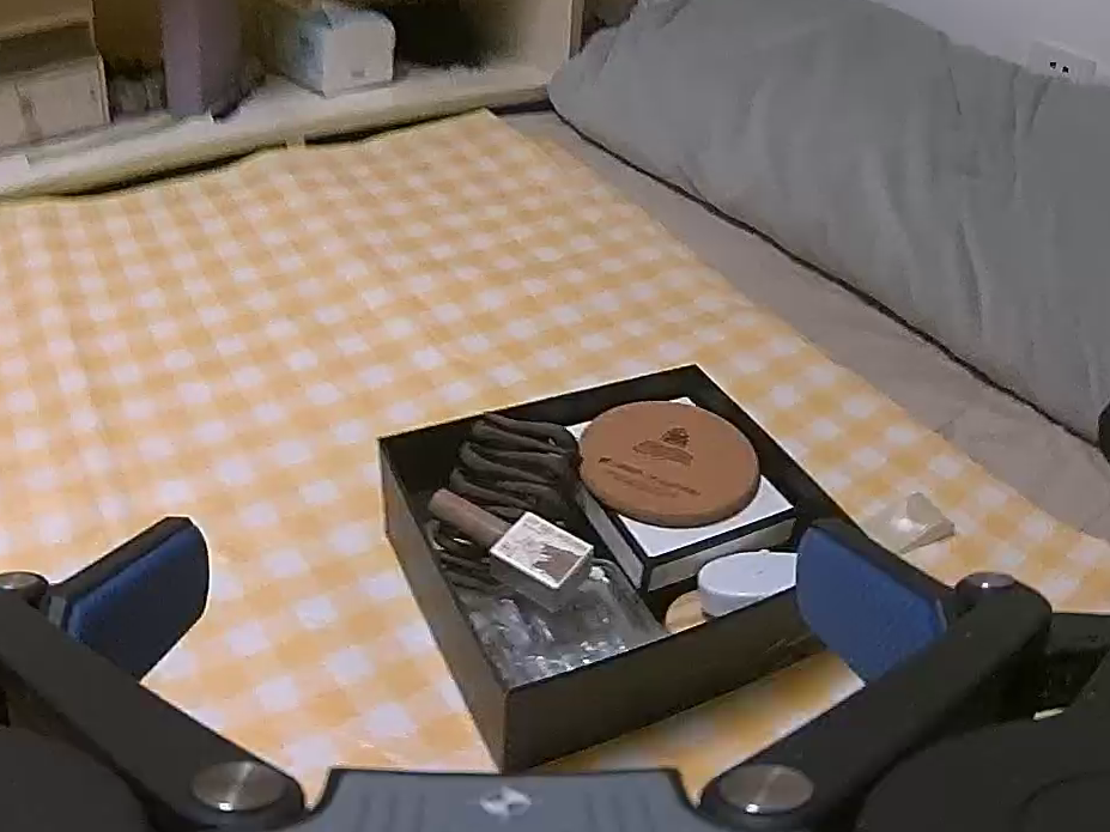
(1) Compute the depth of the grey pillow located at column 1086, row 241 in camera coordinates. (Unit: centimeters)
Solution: 60.0 cm
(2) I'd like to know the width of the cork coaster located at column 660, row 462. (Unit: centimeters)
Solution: 9.4 cm
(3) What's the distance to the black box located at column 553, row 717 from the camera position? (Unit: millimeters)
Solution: 342 mm
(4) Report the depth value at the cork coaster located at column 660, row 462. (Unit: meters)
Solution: 0.452 m
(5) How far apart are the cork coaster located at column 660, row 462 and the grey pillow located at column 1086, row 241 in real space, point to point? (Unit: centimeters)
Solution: 43.0 cm
